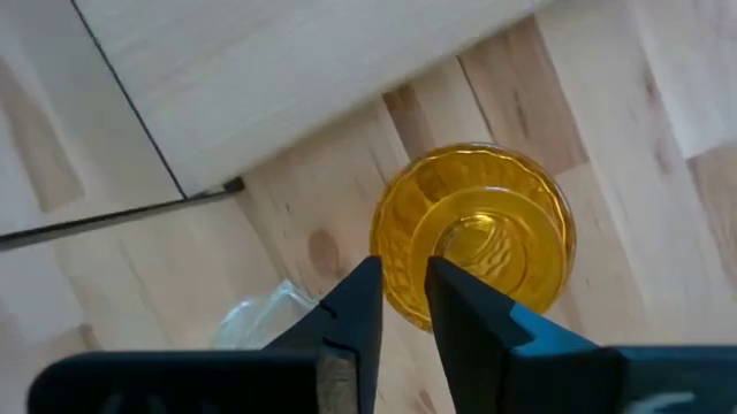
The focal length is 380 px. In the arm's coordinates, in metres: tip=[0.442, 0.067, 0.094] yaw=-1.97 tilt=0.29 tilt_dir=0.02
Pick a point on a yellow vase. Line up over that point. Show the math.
Yellow vase: at (475, 239)
Going straight down, the gripper lands at: (412, 263)
Offset right in the picture: about 0.019 m
Offset up in the picture: about 0.008 m
Picture right, in the arm's axes = (cos(yaw), sin(yaw)) = (cos(-1.97), sin(-1.97)) = (-0.389, -0.921)
Picture up, in the arm's axes = (-sin(yaw), cos(yaw)) = (0.921, -0.389)
Move = offset right * picture right + offset up * picture up = 0.019 * (-0.389, -0.921) + 0.008 * (0.921, -0.389) = (0.000, -0.021) m
Goal = tip + move = (0.442, 0.067) + (0.000, -0.021) = (0.442, 0.046) m
Length of the move = sqrt(0.000^2 + (-0.021)^2) = 0.021 m
Lined up before moving (within 0.02 m)? 0.021 >= 0.02, so no
